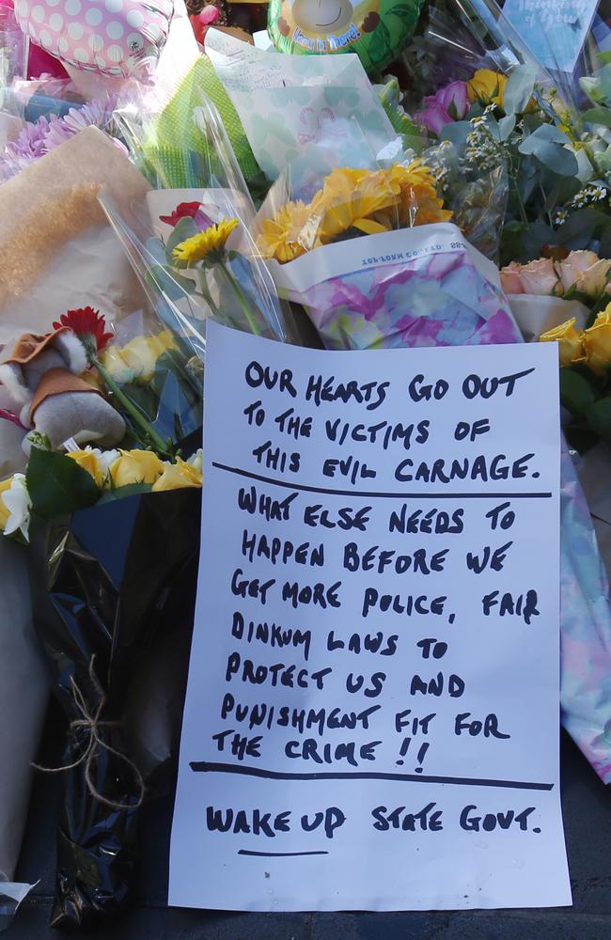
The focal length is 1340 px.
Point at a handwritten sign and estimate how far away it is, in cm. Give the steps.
Location: (376, 634)
Edges: (362, 906), (385, 352)
Apparent span = sqrt((385 - 362)**2 + (906 - 352)**2) = 554 px
Physical span ~ 42.6 cm
Distance from the camera = focal length * physical span / apparent span = 1340 * 42.6 / 554 = 103.0 cm
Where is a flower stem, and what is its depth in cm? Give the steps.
Location: (131, 408)
Edges: (91, 356), (166, 452)
Apparent span = sqrt((166 - 91)**2 + (452 - 356)**2) = 122 px
Physical span ~ 10.2 cm
Distance from the camera = focal length * physical span / apparent span = 1340 * 10.2 / 122 = 112.0 cm
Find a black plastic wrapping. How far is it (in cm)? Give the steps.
Location: (98, 662)
Edges: (83, 925), (128, 496)
Apparent span = sqrt((128 - 83)**2 + (925 - 496)**2) = 431 px
Physical span ~ 32.4 cm
Distance from the camera = focal length * physical span / apparent span = 1340 * 32.4 / 431 = 100.7 cm
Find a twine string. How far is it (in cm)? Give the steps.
Location: (96, 744)
Edges: (92, 655), (113, 807)
Apparent span = sqrt((113 - 92)**2 + (807 - 655)**2) = 153 px
Physical span ~ 11.4 cm
Distance from the camera = focal length * physical span / apparent span = 1340 * 11.4 / 153 = 99.8 cm
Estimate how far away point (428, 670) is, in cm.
102.1
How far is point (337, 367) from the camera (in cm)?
108.8
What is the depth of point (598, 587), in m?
1.040
